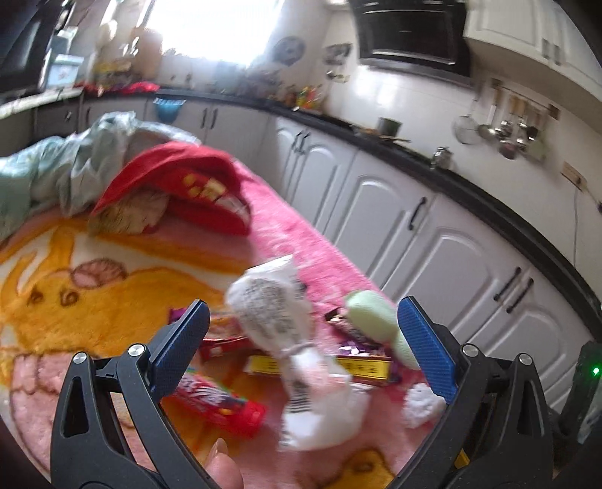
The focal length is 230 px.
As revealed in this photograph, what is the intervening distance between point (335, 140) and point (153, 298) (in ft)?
3.31

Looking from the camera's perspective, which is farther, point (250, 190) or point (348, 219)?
point (348, 219)

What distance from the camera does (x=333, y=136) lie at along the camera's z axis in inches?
39.99

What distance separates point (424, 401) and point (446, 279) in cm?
61.7

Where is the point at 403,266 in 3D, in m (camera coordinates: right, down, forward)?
(0.377, 0.099, 0.790)

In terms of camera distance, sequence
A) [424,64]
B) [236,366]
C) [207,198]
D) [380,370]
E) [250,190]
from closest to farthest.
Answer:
[380,370] → [236,366] → [207,198] → [250,190] → [424,64]

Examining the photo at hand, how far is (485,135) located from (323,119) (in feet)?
2.95

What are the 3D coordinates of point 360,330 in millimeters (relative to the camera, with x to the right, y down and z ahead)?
(67, 102, 241)

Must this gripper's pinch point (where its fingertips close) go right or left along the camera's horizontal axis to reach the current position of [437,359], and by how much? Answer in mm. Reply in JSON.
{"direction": "right", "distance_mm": 52}

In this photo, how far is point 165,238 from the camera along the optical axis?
292 mm

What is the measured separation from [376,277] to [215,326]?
0.81 m

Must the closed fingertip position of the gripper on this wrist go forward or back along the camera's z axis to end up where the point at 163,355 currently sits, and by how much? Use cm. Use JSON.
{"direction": "back", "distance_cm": 6.5}

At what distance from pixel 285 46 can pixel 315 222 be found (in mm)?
1693

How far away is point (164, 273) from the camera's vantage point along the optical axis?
243 mm

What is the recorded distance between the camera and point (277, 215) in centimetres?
45.3

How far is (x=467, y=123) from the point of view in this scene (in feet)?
2.90

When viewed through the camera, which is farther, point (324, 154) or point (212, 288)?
point (324, 154)

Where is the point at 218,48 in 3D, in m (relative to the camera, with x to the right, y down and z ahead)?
(-0.670, -1.561, 1.320)

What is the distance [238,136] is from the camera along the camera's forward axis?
1416 millimetres

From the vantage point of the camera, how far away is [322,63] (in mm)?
1703

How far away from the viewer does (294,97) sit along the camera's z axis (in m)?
1.77

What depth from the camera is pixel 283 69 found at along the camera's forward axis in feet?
5.50

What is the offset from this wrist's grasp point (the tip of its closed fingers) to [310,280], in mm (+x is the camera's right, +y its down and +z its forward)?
(13, 23, 194)

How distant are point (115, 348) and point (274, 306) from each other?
161 mm

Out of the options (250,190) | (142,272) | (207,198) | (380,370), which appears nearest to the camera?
(380,370)

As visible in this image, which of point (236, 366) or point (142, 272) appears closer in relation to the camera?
point (236, 366)

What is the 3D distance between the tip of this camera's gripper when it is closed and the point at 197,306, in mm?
59
